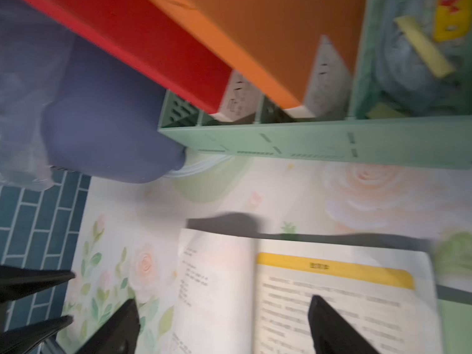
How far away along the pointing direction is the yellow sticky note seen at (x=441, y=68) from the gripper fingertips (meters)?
About 0.157 m.

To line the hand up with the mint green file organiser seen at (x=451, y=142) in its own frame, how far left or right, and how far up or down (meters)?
Right: 0.165 m, then up: 0.046 m.

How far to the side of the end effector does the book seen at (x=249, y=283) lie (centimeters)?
Right: 4.1 cm.

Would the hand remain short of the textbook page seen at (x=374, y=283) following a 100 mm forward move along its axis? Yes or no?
No.

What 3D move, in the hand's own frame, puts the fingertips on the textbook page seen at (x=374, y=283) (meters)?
Right: 0.150 m, then down: 0.081 m, then forward: 0.078 m.

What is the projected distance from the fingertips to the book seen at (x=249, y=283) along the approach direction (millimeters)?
About 123 mm.

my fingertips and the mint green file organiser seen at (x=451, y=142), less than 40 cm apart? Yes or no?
Yes.

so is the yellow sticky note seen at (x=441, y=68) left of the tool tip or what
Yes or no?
No.

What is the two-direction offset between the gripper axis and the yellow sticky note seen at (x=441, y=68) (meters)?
Right: 0.206 m, then up: 0.090 m.

